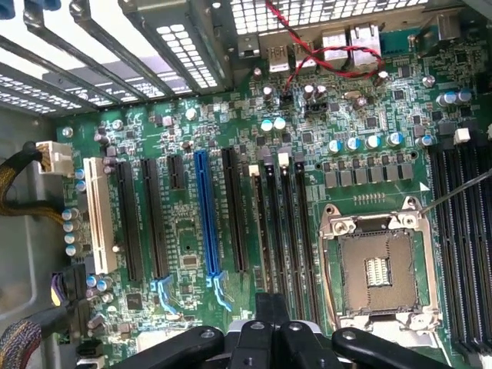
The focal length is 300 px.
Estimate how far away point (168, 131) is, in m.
0.230
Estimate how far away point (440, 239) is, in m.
0.210
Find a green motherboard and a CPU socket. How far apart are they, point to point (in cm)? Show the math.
Green motherboard: pixel (192, 231), depth ≈ 22.9 cm
CPU socket: pixel (380, 269), depth ≈ 21.4 cm
Difference across the image ≈ 13.9 cm
Depth difference = 22.9 - 21.4 = 1.5 cm
Distance = √(difference across the image² + depth difference²) = √(13.9² + 1.5²) = 14.0 cm
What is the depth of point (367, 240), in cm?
21.4
